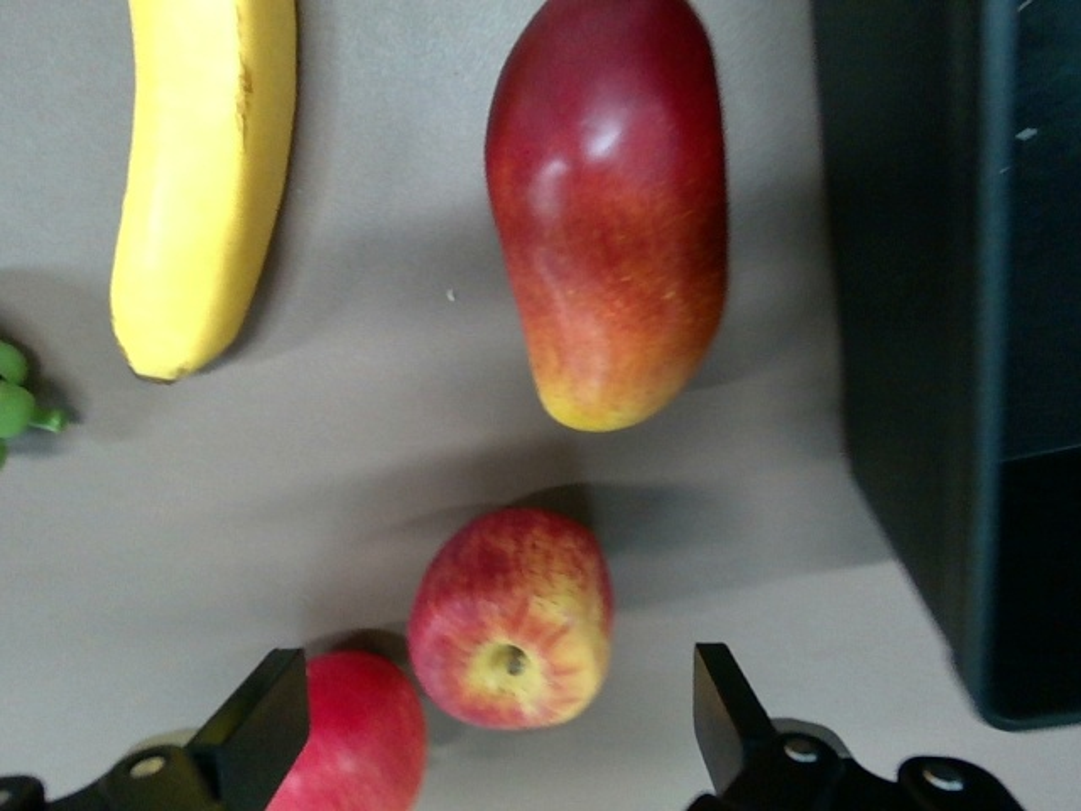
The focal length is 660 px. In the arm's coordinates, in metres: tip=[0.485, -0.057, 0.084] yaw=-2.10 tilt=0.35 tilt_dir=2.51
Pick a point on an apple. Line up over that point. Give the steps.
Apple: pixel (510, 620)
Where the gripper would land: (521, 517)
Gap right in the picture: about -0.002 m
Gap up in the picture: about -0.017 m
Picture right, in the arm's axes = (cos(yaw), sin(yaw)) = (cos(-2.10), sin(-2.10)) = (-0.505, -0.863)
Picture up, in the arm's axes = (-sin(yaw), cos(yaw)) = (0.863, -0.505)
Move = gap right * picture right + gap up * picture up = -0.002 * (-0.505, -0.863) + (-0.017) * (0.863, -0.505) = (-0.014, 0.010) m
Target = tip + move = (0.485, -0.057) + (-0.014, 0.010) = (0.471, -0.047) m
Length of the move = sqrt((-0.014)^2 + 0.010^2) = 0.017 m
Lined up to begin with (within 0.02 m)? 0.017 < 0.02, so yes
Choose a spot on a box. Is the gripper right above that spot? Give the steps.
Box: pixel (963, 338)
Where the gripper would land: (521, 517)
Gap right in the picture: about 0.095 m
Gap up in the picture: about 0.083 m
Picture right, in the arm's axes = (cos(yaw), sin(yaw)) = (cos(-2.10), sin(-2.10)) = (-0.505, -0.863)
Picture up, in the arm's axes = (-sin(yaw), cos(yaw)) = (0.863, -0.505)
Move = gap right * picture right + gap up * picture up = 0.095 * (-0.505, -0.863) + 0.083 * (0.863, -0.505) = (0.024, -0.124) m
Target = tip + move = (0.485, -0.057) + (0.024, -0.124) = (0.509, -0.181) m
Length of the move = sqrt(0.024^2 + (-0.124)^2) = 0.126 m
Lined up (within 0.02 m)? 0.126 >= 0.02, so no
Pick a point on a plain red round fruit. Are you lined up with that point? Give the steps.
Plain red round fruit: pixel (347, 744)
Where the gripper would land: (521, 517)
Gap right in the picture: about -0.065 m
Gap up in the picture: about -0.083 m
Picture right, in the arm's axes = (cos(yaw), sin(yaw)) = (cos(-2.10), sin(-2.10)) = (-0.505, -0.863)
Picture up, in the arm's axes = (-sin(yaw), cos(yaw)) = (0.863, -0.505)
Move = gap right * picture right + gap up * picture up = -0.065 * (-0.505, -0.863) + (-0.083) * (0.863, -0.505) = (-0.039, 0.098) m
Target = tip + move = (0.485, -0.057) + (-0.039, 0.098) = (0.446, 0.041) m
Length of the move = sqrt((-0.039)^2 + 0.098^2) = 0.105 m
Lined up (within 0.02 m)? 0.105 >= 0.02, so no
